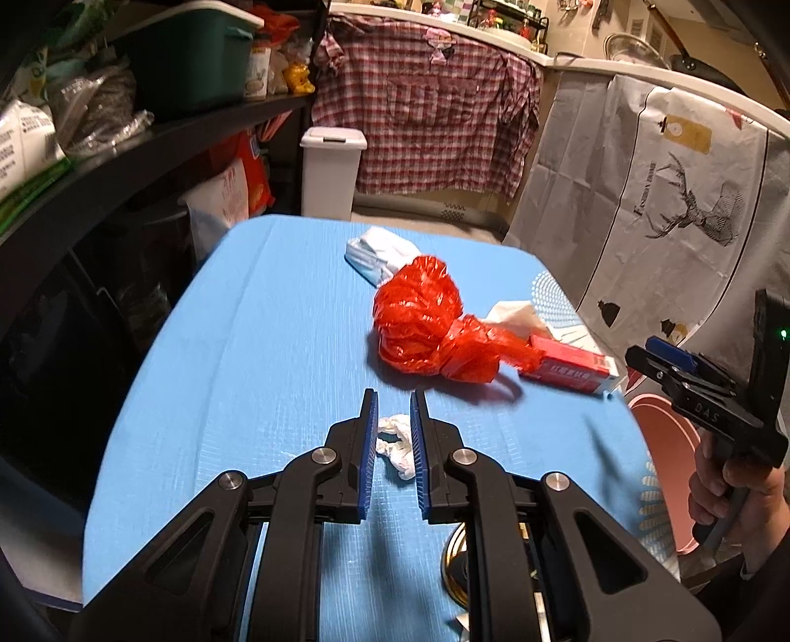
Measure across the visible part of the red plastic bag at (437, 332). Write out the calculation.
Physical size: about 10.9 cm
Edges: (384, 284), (490, 381)
Size in the image = sqrt((490 - 384)^2 + (381 - 284)^2) = 144 px
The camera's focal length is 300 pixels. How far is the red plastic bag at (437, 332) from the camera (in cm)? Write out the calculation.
Distance from the camera = focal length * physical size / size in the image = 300 * 10.9 / 144 = 22.7 cm
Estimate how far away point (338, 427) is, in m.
0.092
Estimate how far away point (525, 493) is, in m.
0.067
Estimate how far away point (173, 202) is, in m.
0.337
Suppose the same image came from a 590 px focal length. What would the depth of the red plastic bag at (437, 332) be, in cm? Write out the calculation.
Distance from the camera = focal length * physical size / size in the image = 590 * 10.9 / 144 = 44.7 cm
